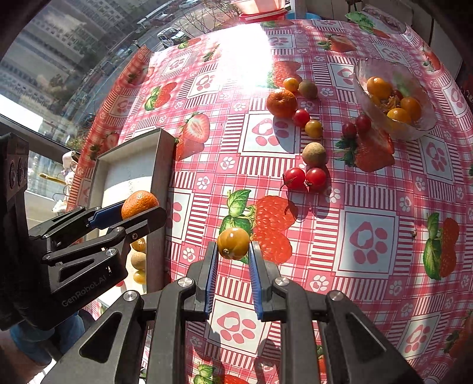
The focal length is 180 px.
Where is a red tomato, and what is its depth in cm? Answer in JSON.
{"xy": [301, 118], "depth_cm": 18.6}
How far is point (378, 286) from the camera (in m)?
0.130
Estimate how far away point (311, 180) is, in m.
0.169
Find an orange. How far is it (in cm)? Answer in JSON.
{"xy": [281, 103], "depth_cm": 18.6}
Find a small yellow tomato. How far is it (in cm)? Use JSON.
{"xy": [233, 240], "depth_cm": 11.9}
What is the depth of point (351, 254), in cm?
15.1
